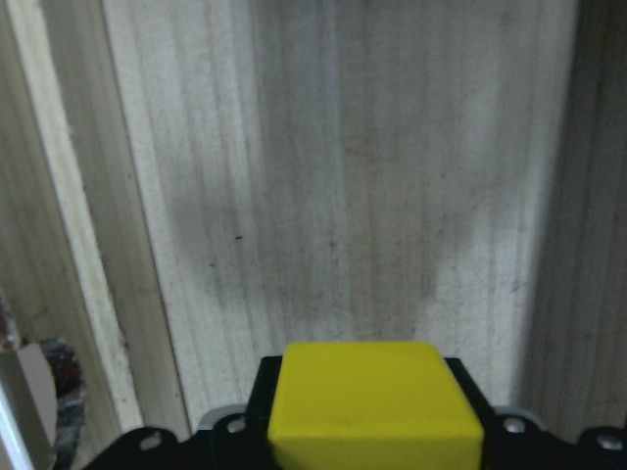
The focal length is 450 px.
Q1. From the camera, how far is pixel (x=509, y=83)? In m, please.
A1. Roughly 0.154 metres.

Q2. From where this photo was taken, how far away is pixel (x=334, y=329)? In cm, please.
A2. Roughly 18.2 centimetres.

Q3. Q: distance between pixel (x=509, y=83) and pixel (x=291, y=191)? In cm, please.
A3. Roughly 8.3 centimetres.

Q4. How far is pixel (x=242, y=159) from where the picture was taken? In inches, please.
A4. Roughly 6.2 inches.

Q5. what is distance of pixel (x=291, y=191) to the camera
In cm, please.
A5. Roughly 16.3 centimetres.

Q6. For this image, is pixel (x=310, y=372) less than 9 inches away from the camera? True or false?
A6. True.

